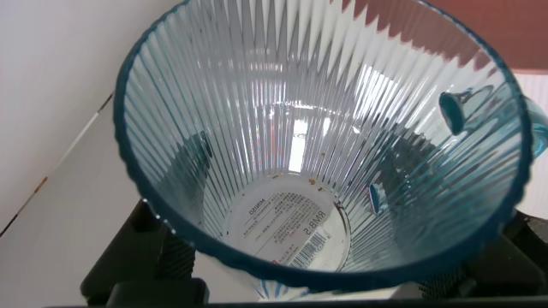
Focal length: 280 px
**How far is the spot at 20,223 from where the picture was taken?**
37.9 cm

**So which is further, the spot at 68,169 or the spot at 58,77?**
the spot at 68,169

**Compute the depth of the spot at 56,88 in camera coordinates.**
36.2 cm

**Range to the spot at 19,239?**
37.1 cm

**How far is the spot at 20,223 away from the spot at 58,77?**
21.0 cm

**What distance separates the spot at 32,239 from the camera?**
37.1 cm

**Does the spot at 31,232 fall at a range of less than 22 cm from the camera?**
no

